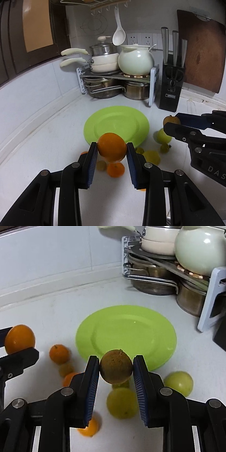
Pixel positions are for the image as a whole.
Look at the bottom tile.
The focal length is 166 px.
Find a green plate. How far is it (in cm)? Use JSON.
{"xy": [140, 324], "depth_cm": 40.6}
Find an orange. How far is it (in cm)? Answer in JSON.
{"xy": [19, 339], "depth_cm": 13.2}
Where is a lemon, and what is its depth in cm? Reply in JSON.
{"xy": [122, 403], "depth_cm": 20.6}
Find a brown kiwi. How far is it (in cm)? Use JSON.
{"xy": [116, 366], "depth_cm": 11.3}
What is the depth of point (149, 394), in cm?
7.7
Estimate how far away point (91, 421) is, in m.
0.20
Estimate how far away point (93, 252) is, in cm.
57.9
